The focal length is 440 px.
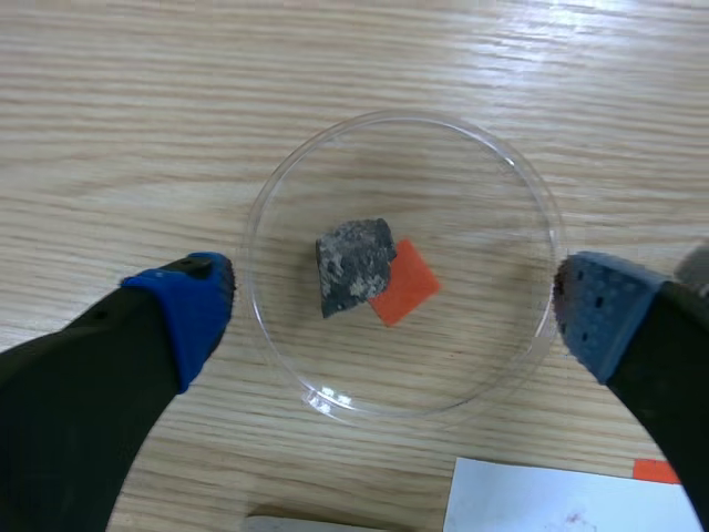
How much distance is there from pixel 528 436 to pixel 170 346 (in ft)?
0.38

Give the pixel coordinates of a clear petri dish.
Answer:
(478,188)

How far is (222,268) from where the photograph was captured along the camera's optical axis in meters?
0.11

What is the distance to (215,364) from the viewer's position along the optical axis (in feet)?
0.47

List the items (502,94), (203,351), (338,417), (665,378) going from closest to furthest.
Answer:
(665,378) → (203,351) → (502,94) → (338,417)

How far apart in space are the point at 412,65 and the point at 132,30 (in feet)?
0.27

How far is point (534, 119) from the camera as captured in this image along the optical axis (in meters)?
0.12

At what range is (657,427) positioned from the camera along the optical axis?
0.271ft

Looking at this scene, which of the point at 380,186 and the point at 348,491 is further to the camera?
the point at 348,491

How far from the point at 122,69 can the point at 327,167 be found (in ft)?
0.22

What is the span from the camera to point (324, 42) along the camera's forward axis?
0.12 meters

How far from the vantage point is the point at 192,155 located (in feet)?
0.43

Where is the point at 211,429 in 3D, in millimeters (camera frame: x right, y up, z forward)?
(-50, -53, 147)

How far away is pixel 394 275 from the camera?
0.434 feet

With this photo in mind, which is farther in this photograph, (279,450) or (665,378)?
(279,450)

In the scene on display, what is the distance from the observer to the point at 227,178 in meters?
0.13

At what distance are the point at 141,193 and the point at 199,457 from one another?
91 millimetres

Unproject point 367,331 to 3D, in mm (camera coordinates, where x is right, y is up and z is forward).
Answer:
(3, -18, 137)
